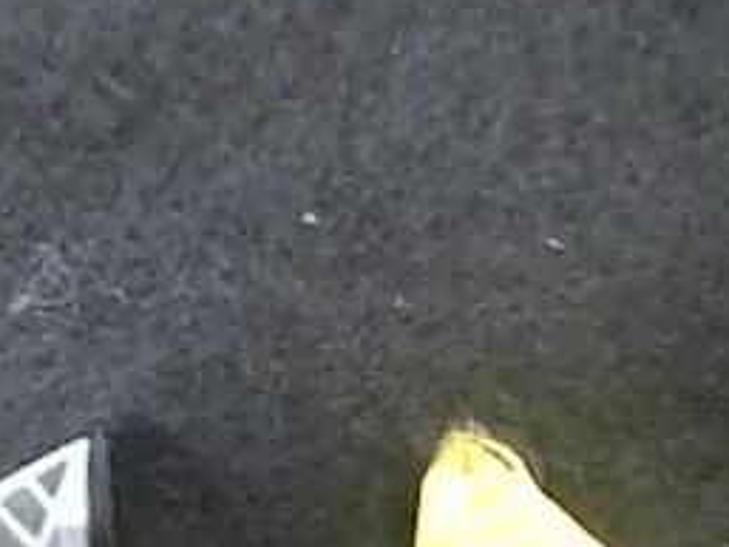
### What's the depth to pixel 69,177? A rough figure will do.
about 0.15 m

### Say how far pixel 69,177 is from pixel 163,392. A rough figure will do.
about 0.03 m

### How far off is pixel 656,32 from whoever took this picture? A rough figure will do.
about 0.15 m

### depth from camera for pixel 642,392
A rough figure will do.
about 0.15 m

### Less than 0.3 m between the lens and pixel 319,460?
yes

### Is pixel 163,392 less than 0.1 m out from the lens?
no

### Please report the distance between the lens and pixel 97,211. A rough figure will do.
about 0.15 m

### Along the viewing direction, how far away is pixel 276,486? A rough figure will do.
about 0.15 m

